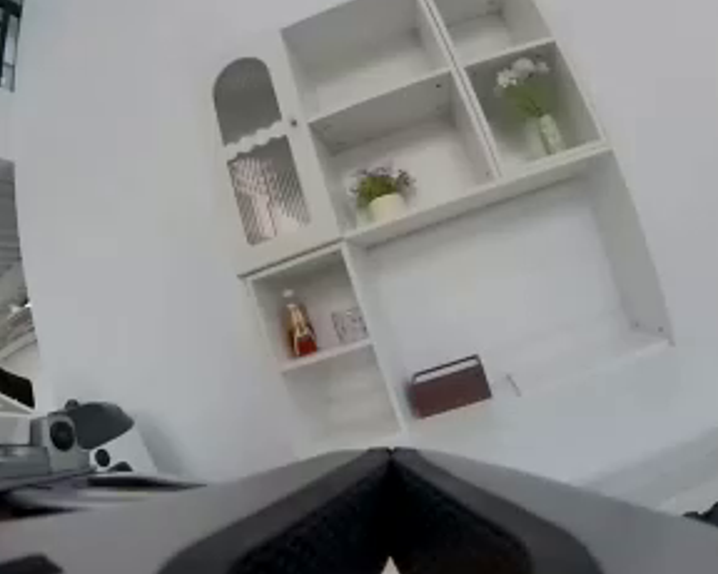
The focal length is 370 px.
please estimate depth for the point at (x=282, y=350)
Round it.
39 inches.
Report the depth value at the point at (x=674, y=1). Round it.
34 inches.
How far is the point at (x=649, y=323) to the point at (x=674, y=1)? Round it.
47 inches.
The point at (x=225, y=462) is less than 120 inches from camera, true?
Yes.
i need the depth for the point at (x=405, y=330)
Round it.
44 inches.
